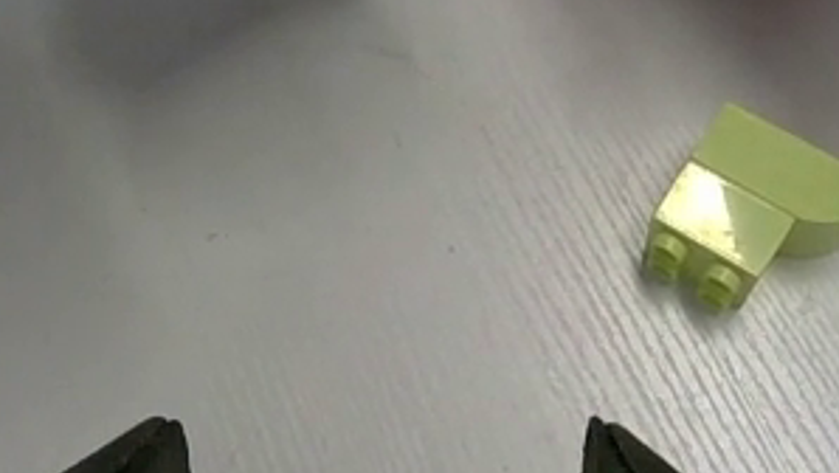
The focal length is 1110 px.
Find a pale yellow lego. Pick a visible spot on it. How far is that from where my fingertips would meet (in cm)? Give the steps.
Where the fingertips would meet: pixel (381, 449), depth ≈ 14.9 cm
Pale yellow lego: pixel (755, 195), depth ≈ 28.1 cm
Forward = object depth − fingertip depth = 28.1 − 14.9 = 13.2 cm
Right of the fingertips ≈ 9.0 cm
Down from the fingertips ≈ -5.0 cm
Distance = √(forward² + right² + down²) = √(13.2² + 9.0² + (-5.0)²) = 16.7 cm
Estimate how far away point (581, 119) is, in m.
0.33
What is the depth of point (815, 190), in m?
0.28
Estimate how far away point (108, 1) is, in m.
0.35
